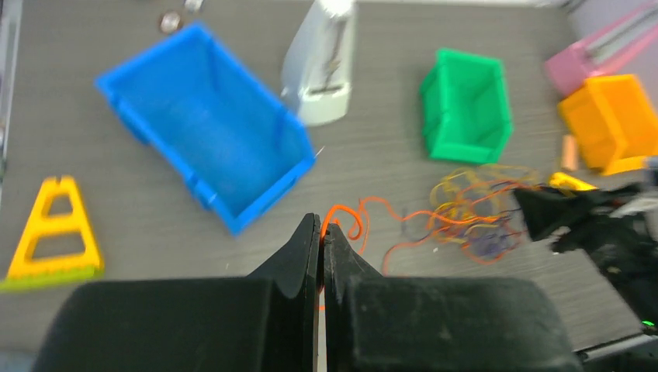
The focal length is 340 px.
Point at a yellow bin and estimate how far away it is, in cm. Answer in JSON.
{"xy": [606, 111], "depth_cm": 60.1}
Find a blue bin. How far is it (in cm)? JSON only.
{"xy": [188, 100], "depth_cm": 51.9}
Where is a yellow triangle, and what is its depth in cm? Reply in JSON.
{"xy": [44, 225], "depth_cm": 41.3}
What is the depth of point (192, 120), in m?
0.511
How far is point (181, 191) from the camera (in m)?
0.477
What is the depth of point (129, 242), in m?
0.441
